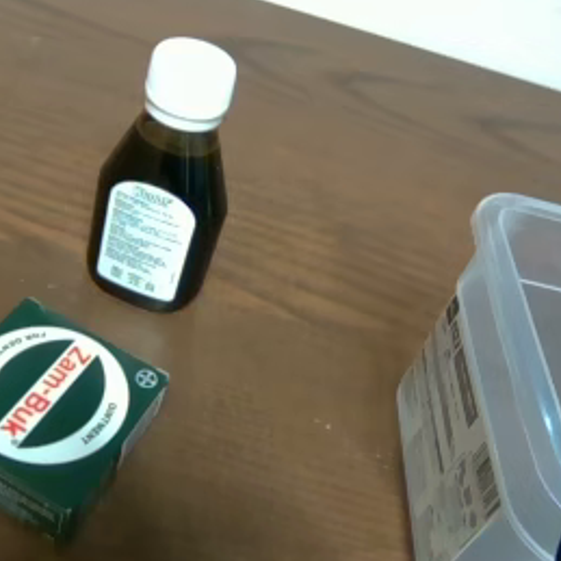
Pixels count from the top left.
Between the dark green Bayer box located at (x=27, y=421) and the white cap located at (x=191, y=74), which one is actually bigger? Format: JSON
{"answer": "dark green Bayer box"}
To end up at the white cap located at (x=191, y=74), should the dark green Bayer box located at (x=27, y=421) be nudged left or right? Format: JSON
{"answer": "right"}
Take the dark green Bayer box located at (x=27, y=421) as the reference point: in the frame, is the white cap located at (x=191, y=74) up or down from it? Format: JSON
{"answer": "up"}
